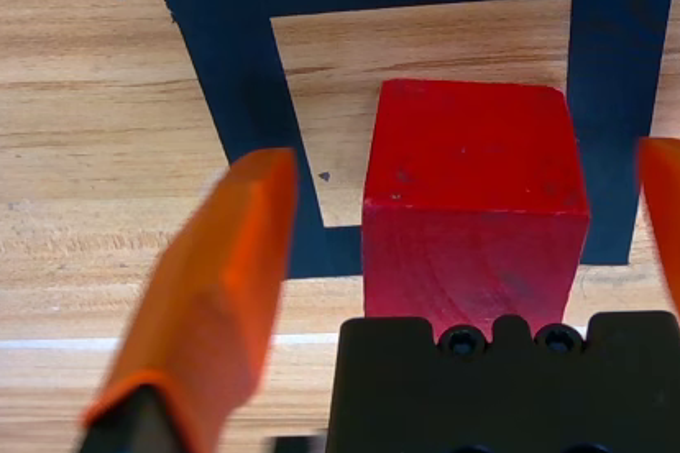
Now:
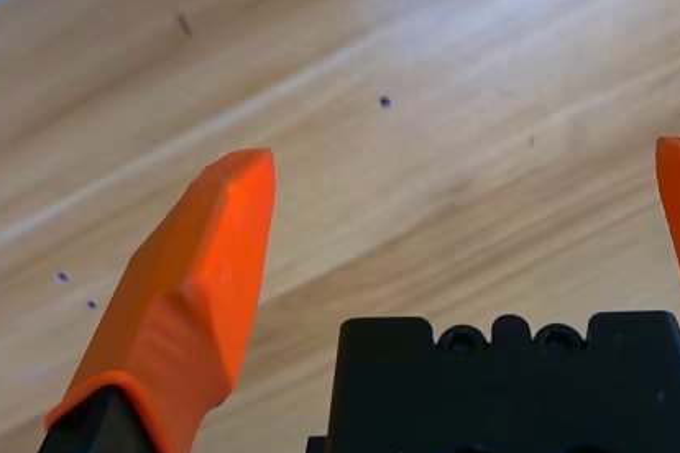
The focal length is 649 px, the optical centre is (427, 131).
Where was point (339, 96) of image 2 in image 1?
out of view
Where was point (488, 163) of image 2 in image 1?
out of view
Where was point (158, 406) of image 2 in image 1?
on the gripper
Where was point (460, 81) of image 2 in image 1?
out of view
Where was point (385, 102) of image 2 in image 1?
out of view
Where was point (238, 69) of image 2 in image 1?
out of view
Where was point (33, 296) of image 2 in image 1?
out of view
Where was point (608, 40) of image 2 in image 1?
out of view
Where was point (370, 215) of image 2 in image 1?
out of view
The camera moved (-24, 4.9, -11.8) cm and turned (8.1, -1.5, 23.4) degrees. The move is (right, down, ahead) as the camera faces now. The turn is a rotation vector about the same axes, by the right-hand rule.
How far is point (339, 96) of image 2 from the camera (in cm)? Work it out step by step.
Same point in image 1: out of view, so can't triangulate
Estimated depth: about 22.4 cm
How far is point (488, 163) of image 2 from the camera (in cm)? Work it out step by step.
Same point in image 1: out of view, so can't triangulate
Estimated depth: about 24.7 cm
